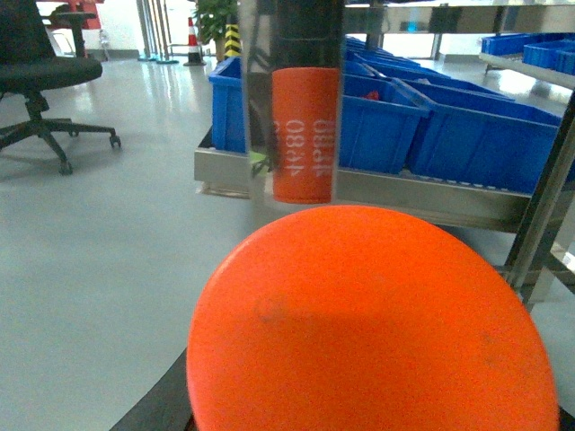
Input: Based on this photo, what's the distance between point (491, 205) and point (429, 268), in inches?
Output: 35.9 in
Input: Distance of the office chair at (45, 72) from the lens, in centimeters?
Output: 146.1 cm
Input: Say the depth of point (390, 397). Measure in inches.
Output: 2.4 in
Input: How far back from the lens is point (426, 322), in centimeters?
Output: 6.7 cm
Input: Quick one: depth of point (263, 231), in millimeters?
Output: 83 mm
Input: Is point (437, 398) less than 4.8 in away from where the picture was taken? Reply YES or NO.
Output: YES
